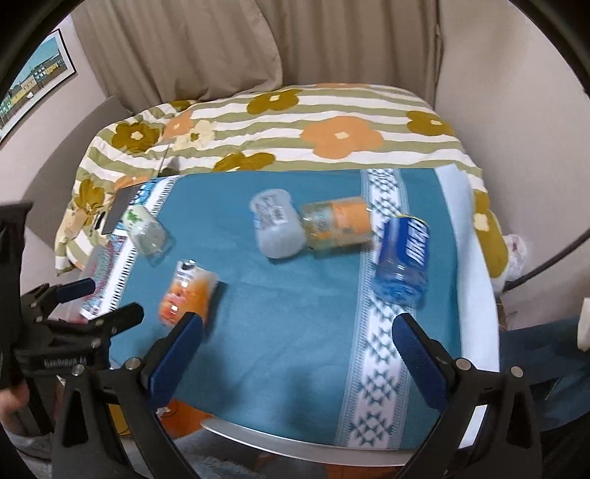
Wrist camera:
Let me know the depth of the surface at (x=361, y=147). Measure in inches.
About 26.3 in from the camera.
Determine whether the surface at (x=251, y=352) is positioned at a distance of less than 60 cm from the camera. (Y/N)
Y
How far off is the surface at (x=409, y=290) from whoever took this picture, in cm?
About 21.3 cm.
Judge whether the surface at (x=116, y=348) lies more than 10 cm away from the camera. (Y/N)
Y
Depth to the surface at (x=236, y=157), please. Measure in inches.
I'd estimate 29.6 in.
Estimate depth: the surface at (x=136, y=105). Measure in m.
It's 1.084 m away.
